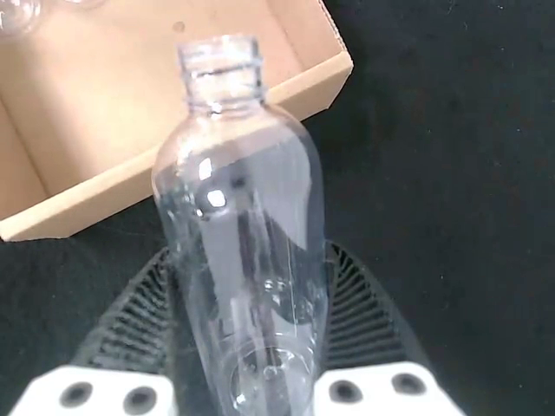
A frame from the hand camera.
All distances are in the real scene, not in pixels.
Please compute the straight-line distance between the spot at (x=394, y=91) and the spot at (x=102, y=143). 15.7 cm
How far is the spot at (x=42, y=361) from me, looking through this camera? 19.7 cm
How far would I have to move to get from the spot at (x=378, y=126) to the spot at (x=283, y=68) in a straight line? 6.0 cm
